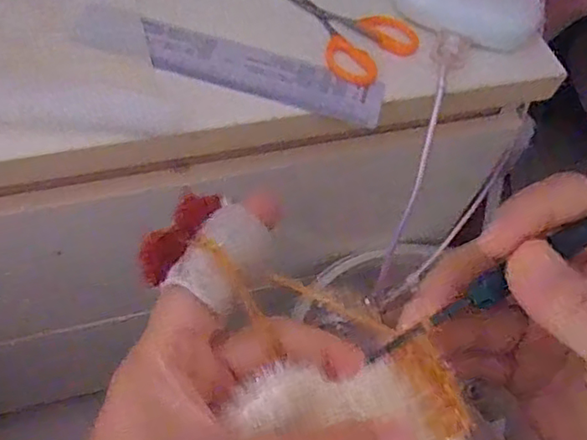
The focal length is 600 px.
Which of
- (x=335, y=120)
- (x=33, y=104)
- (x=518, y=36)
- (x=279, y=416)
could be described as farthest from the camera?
(x=518, y=36)

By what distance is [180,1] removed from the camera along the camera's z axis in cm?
40.3

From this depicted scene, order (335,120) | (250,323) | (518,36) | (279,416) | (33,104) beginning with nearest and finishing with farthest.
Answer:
(279,416) < (250,323) < (33,104) < (335,120) < (518,36)

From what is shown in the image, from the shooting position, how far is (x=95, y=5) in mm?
386

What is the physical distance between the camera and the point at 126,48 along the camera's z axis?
36.6 centimetres

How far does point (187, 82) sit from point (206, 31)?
1.93 inches

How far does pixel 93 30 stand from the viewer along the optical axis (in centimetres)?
36.9

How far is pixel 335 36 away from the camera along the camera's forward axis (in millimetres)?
401

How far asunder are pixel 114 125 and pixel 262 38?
120 mm

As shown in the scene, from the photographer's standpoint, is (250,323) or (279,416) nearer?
(279,416)

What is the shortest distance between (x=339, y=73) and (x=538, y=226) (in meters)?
0.215

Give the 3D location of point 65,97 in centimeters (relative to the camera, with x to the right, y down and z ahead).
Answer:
(-12.7, -6.9, 33.0)

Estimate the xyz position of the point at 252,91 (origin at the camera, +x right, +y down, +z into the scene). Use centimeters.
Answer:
(-2.5, -7.8, 36.7)

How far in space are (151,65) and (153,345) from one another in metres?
0.221

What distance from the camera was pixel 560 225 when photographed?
19.9cm

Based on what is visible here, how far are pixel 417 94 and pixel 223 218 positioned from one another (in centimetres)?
20.9

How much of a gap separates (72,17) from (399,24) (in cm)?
21.3

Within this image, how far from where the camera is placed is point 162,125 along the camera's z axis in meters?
0.339

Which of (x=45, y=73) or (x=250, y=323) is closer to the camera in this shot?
(x=250, y=323)

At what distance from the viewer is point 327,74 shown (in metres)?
0.381

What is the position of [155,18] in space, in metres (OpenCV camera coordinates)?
(-0.090, -0.131, 0.389)

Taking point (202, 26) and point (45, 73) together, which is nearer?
point (45, 73)

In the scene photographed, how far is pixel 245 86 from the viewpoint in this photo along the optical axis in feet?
1.208
